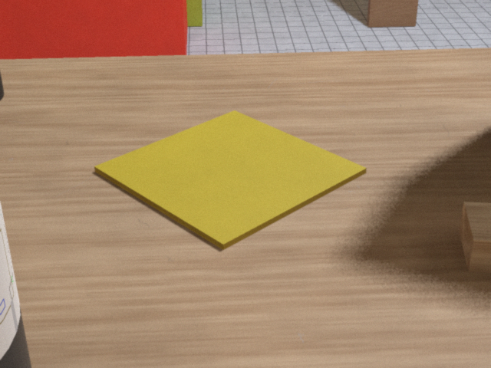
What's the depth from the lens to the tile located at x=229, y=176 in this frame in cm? 40.1 cm
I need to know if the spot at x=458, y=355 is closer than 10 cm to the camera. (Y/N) N
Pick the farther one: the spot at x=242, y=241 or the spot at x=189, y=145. the spot at x=189, y=145
